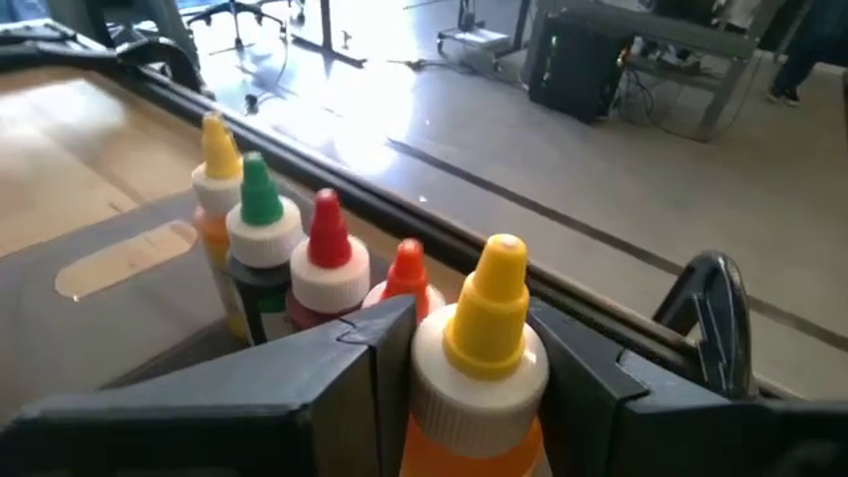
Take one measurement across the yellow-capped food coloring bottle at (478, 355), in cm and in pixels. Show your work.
Physical size ≈ 2.6 cm
Endpoints: (412, 355), (546, 356)
Apparent size = √((546 - 412)² + (356 - 355)²) = 134 px
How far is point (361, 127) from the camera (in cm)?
224.8
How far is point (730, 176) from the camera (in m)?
2.148
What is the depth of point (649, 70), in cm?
260.5
